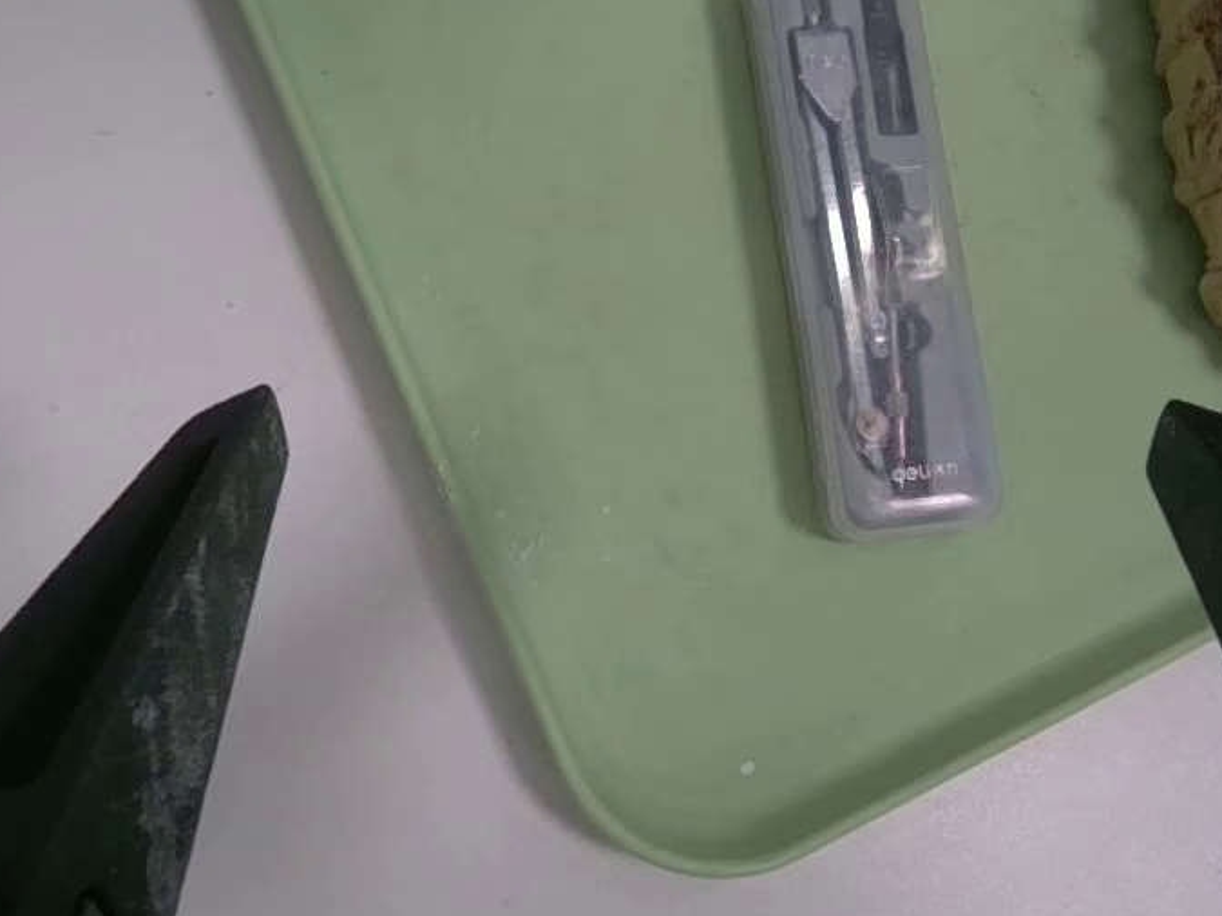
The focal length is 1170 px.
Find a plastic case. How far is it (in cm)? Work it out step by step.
Location: (893, 375)
Opposite edges: (785, 247), (955, 218)
Span in the image = sqrt((955 - 785)^2 + (247 - 218)^2) = 172 px
Real span ≈ 3.6 cm
Depth = focal length * real span / span in the image = 1170 * 3.6 / 172 = 24.5 cm
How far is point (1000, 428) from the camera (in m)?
0.248
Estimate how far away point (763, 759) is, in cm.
22.7
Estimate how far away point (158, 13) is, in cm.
22.8
